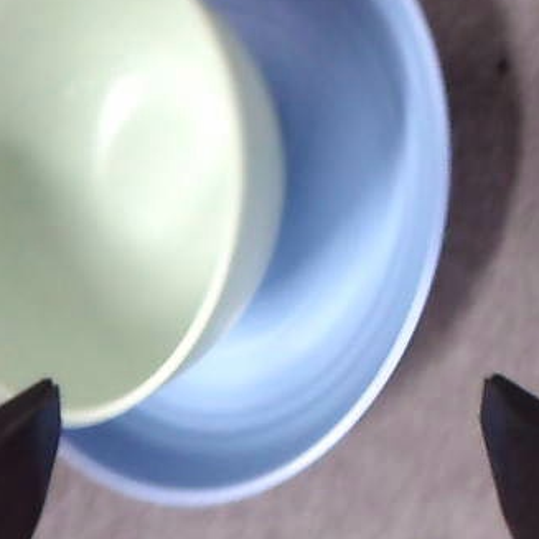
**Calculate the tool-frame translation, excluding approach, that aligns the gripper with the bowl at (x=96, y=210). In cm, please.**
6.6 cm left, then 2.5 cm down.

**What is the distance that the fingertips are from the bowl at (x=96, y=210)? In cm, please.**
Roughly 17.4 cm.

